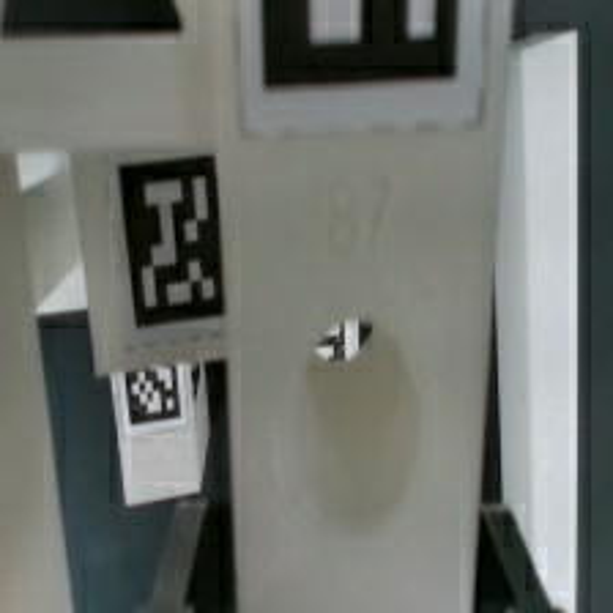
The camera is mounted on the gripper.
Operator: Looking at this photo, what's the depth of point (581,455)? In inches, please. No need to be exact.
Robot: 9 in
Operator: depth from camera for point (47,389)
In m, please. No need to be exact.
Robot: 0.20 m
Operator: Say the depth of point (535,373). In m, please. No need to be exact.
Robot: 0.18 m
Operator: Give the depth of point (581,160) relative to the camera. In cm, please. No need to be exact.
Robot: 20 cm
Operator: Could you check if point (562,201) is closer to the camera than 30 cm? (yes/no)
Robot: yes
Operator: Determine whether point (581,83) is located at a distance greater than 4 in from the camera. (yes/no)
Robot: yes
